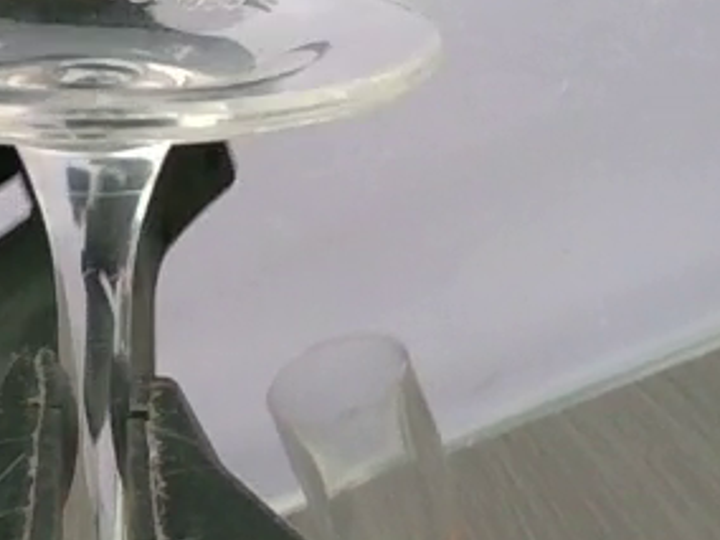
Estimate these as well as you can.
> Is the point at (x=630, y=178) more than 400 millimeters from where the picture was taken?
Yes
> How far away does the point at (x=571, y=292) sit from the point where this was shot (mm)?
782
> Depth-wise, which is further back, the point at (x=698, y=259) or the point at (x=389, y=528)?
point at (x=698, y=259)
> Let me know the depth of the point at (x=444, y=133). Measure in mm.
717
> How much distance separates the camera from the point at (x=546, y=470) (mm)?
659
> Could you estimate how far the point at (x=252, y=470) is from the camera (mm)?
777
> I'd like to know the distance between the point at (x=252, y=470) and the point at (x=389, y=528). Measure in mm.
378
> The point at (x=546, y=470) from the point at (x=698, y=259), distance (mm)?
217
